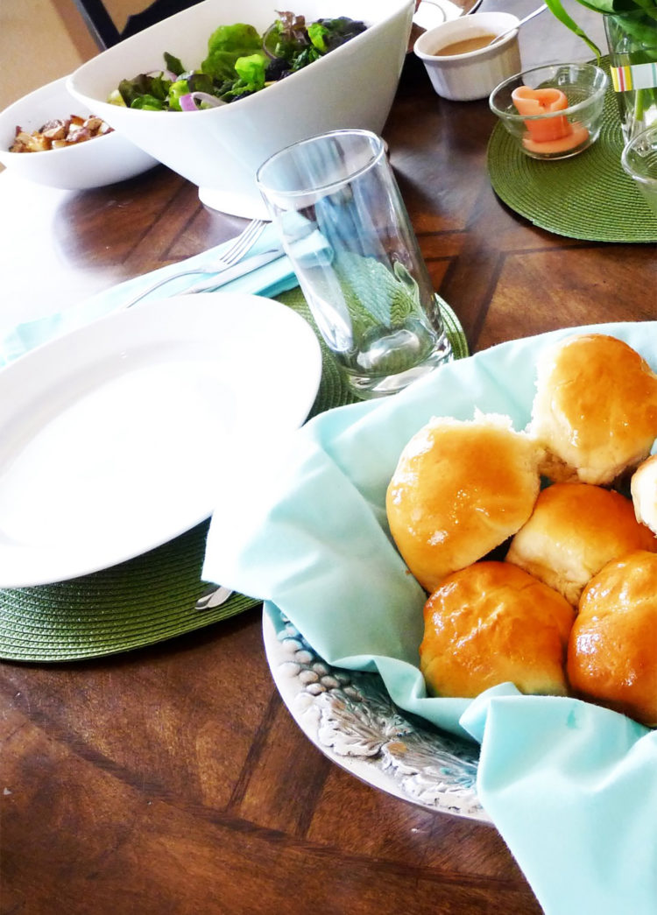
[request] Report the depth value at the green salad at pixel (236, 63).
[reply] 31.4in.
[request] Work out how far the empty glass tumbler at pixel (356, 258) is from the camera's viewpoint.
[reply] 23.9in.
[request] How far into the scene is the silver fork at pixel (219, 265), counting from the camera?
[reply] 30.0in.
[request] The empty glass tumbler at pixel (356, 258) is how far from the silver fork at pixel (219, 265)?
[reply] 7.1in.
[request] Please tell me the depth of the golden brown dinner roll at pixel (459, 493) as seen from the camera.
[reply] 19.4in.
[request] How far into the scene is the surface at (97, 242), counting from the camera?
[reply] 35.0in.
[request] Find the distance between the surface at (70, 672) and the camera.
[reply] 22.1in.
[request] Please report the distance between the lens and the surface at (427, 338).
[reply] 24.8in.
